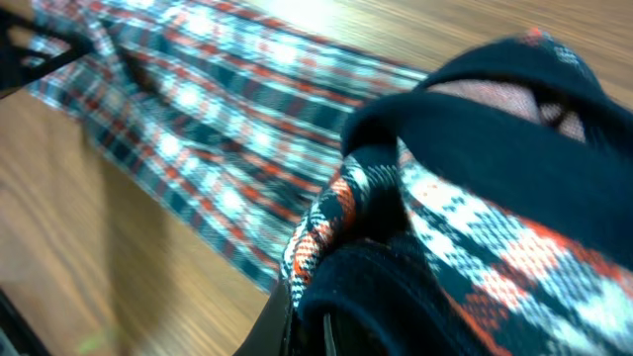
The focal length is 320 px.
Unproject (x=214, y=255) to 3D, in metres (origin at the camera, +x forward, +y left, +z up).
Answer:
(0.290, 0.090, -0.071)

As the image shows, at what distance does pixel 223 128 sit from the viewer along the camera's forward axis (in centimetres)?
28.4

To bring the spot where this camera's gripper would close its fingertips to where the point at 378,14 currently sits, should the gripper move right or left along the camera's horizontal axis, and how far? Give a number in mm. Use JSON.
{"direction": "right", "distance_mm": 48}

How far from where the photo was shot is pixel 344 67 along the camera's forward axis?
24.2 cm

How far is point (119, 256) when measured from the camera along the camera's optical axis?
0.34 metres

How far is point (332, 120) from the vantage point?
0.802 ft

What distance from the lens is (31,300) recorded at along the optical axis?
0.40 meters

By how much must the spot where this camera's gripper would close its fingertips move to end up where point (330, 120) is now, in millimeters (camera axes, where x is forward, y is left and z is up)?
(150, -14, 78)

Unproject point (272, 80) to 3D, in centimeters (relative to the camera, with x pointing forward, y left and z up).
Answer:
(26.4, 3.4, 7.9)

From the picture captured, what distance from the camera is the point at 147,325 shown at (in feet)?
1.06

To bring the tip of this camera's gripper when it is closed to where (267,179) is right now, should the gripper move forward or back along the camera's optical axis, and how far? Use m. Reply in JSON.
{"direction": "forward", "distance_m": 0.171}

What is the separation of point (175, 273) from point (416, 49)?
28.7cm

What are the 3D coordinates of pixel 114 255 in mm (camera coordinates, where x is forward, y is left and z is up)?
(342, 214, -84)

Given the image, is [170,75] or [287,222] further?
[170,75]

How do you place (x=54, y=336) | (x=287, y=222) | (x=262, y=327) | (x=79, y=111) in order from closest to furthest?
(x=262, y=327), (x=287, y=222), (x=79, y=111), (x=54, y=336)

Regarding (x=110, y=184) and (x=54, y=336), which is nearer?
(x=110, y=184)

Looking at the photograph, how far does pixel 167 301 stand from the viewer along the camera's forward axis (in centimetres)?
31.2

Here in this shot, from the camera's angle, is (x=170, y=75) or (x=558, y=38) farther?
(x=170, y=75)

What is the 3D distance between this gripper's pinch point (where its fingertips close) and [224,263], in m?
0.21

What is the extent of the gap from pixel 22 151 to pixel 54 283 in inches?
6.93

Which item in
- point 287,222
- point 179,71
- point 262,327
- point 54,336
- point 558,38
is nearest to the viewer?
point 262,327

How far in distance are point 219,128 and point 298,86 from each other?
0.08 m

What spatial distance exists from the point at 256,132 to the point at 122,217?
7.36 inches

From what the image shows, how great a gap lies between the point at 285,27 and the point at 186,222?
0.637ft

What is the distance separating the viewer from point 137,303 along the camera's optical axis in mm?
329

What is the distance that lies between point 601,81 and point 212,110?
278 mm

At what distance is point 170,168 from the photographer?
30.1 cm
